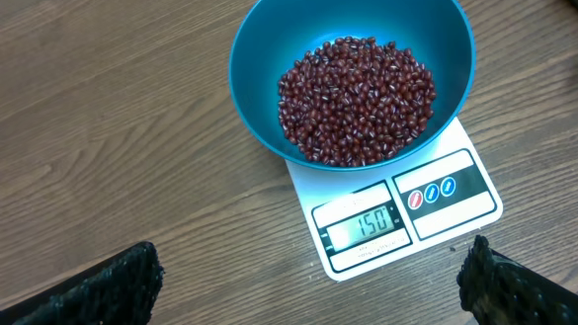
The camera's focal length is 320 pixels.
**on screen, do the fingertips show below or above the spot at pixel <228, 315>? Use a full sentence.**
The fingertips appear above the spot at pixel <228, 315> in the picture.

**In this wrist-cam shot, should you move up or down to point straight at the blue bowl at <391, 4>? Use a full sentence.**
In the wrist camera image, pointing straight at the blue bowl at <391, 4> requires the gripper to move up.

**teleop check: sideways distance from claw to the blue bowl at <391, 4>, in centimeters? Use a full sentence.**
With respect to the gripper tips, the lateral displacement of the blue bowl at <391, 4> is 6.1 cm right.

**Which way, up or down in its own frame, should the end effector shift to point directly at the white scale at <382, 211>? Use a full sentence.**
To aim directly at the white scale at <382, 211>, the end effector must shift, in its own frame, down.

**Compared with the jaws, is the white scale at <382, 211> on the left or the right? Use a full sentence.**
To reach the white scale at <382, 211>, the hand has to go right.

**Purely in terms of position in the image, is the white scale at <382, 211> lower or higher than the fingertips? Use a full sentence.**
The white scale at <382, 211> is higher in the image.

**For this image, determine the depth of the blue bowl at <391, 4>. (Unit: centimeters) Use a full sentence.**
From the viewpoint of this photo, the blue bowl at <391, 4> is 26.3 cm away.

